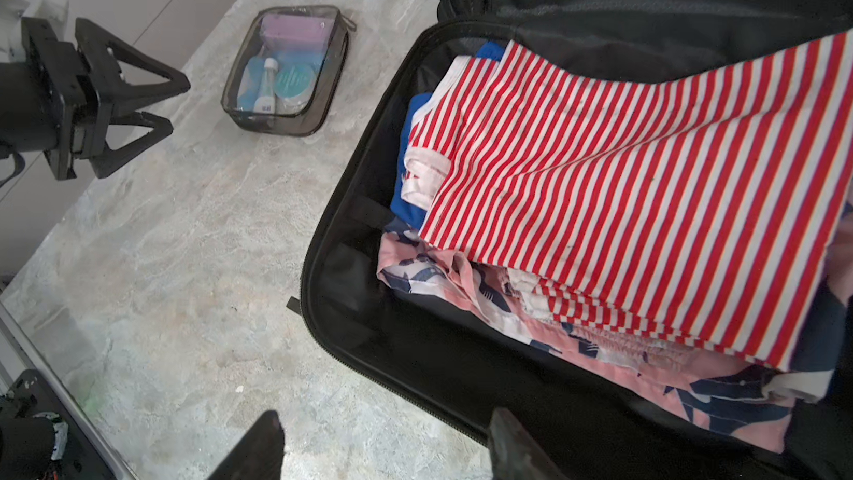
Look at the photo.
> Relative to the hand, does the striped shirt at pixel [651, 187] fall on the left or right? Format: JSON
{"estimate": "right"}
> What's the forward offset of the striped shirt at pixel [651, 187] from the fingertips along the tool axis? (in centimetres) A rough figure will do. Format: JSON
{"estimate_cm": 17}
